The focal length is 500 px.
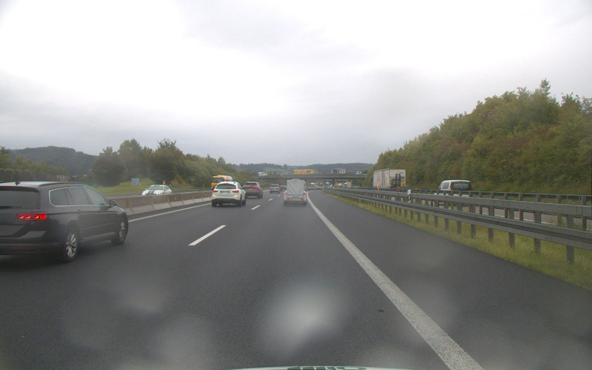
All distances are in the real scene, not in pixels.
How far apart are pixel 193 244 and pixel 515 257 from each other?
24.4 feet

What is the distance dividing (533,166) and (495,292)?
1710 inches

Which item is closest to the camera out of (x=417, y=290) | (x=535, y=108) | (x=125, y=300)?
(x=125, y=300)

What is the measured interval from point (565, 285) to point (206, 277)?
5.69 meters

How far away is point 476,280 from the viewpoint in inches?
322

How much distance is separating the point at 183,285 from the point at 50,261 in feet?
9.24

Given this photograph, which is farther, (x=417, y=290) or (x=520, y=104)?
(x=520, y=104)

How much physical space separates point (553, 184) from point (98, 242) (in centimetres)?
4214

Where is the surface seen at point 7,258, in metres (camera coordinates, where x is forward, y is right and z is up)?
(7.82, -4.60, -1.15)

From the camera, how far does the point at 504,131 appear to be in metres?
59.6

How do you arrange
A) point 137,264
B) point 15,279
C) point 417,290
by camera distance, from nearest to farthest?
point 417,290, point 15,279, point 137,264

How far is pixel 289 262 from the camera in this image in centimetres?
977

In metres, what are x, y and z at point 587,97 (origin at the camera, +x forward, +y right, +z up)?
(47.21, 27.22, 7.64)

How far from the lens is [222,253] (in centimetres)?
1082

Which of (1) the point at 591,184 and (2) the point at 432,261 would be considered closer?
(2) the point at 432,261

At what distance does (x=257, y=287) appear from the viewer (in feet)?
24.4

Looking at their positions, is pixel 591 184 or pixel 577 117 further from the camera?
pixel 577 117

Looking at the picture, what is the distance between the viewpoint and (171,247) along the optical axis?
11.9 meters

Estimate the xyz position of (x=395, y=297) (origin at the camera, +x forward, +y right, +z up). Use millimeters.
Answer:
(6825, 1292, -1513)

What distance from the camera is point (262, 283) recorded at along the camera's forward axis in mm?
7530

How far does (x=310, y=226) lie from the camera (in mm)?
18190

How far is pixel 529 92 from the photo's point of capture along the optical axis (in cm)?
6544

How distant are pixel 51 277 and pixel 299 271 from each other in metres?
4.05
